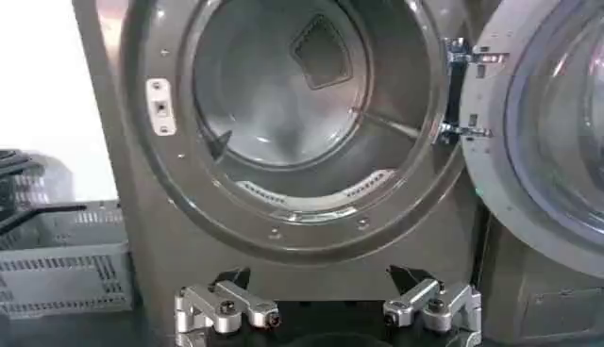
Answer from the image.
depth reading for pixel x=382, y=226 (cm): 37.8
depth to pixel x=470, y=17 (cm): 31.6
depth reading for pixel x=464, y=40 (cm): 32.0
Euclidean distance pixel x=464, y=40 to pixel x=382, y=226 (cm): 22.3
